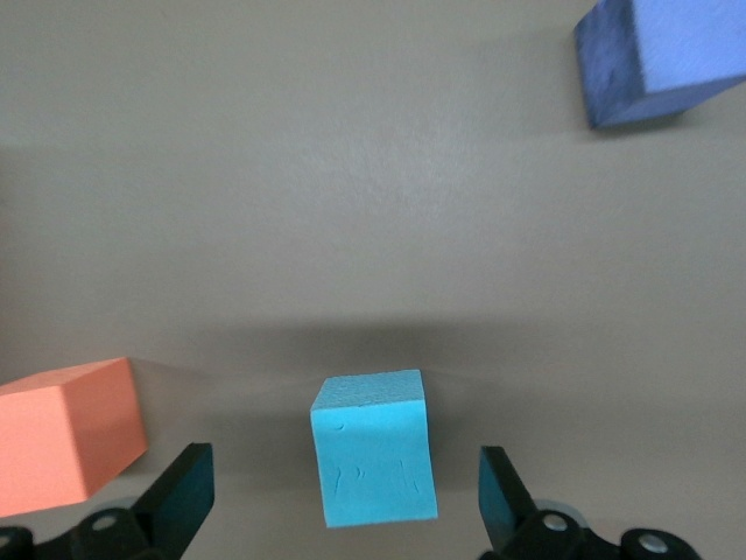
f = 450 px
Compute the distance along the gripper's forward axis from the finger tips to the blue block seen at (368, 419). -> 2.3 inches.
